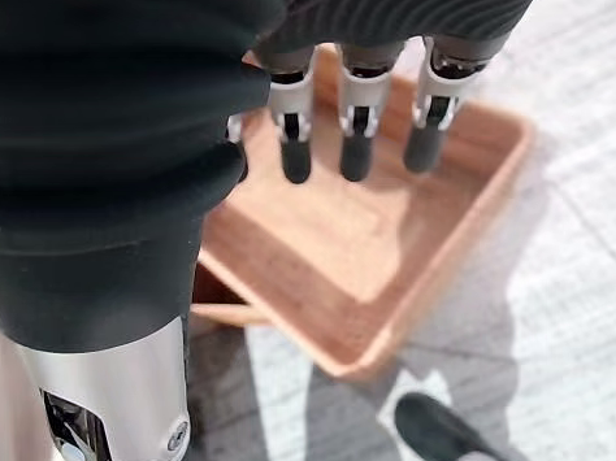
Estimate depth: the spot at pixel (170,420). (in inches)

2.9 inches.

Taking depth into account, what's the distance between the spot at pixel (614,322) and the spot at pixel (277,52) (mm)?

605 millimetres.

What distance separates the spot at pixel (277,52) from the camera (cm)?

12.0 centimetres.

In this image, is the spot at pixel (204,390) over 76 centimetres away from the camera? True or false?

False.

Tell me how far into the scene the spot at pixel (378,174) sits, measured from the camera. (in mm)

560 millimetres.

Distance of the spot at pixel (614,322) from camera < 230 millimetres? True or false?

False.

